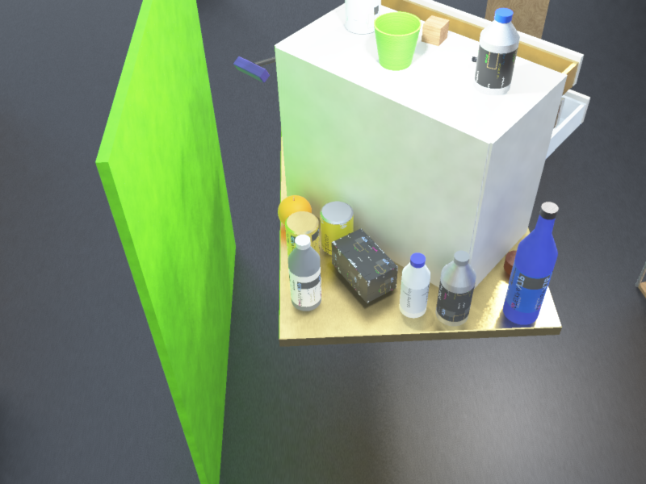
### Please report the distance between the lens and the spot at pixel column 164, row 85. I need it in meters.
1.56

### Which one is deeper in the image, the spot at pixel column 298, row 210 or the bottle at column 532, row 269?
spot at pixel column 298, row 210

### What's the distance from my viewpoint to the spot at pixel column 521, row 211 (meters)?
1.56

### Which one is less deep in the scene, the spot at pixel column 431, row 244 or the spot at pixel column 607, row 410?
spot at pixel column 431, row 244

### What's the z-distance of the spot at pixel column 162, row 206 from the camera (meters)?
1.49

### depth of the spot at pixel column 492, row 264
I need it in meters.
1.58

